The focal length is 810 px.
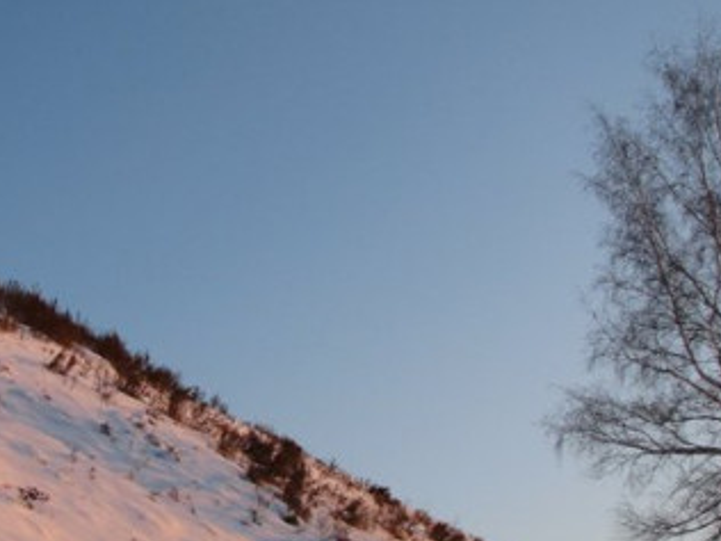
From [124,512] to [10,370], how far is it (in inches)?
103

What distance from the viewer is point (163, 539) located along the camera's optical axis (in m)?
6.42

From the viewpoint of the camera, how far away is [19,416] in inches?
282

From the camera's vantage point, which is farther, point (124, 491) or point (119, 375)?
point (119, 375)

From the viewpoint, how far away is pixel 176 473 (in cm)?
823

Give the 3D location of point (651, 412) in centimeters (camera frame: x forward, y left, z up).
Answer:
(1243, -411, -206)

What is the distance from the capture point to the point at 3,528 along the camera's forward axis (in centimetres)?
490

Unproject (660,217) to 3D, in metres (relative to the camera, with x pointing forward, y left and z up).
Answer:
(13.52, -4.56, 0.79)

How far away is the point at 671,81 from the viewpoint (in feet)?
47.9

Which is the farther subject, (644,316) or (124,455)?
(644,316)

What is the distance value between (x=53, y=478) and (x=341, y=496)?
549 cm

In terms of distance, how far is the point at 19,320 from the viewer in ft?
34.2

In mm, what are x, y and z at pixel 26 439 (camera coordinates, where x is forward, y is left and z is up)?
(6743, 2921, -1482)

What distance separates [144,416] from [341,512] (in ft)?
9.31

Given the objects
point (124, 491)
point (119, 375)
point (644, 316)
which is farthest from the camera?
point (644, 316)

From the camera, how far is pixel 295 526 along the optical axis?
887 cm

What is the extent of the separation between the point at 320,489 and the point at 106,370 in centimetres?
324

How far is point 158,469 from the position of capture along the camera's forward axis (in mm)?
8041

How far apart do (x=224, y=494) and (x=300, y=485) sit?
6.71 feet

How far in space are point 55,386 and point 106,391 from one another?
86 centimetres

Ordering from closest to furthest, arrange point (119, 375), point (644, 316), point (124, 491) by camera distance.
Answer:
point (124, 491) < point (119, 375) < point (644, 316)

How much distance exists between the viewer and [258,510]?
8620 millimetres
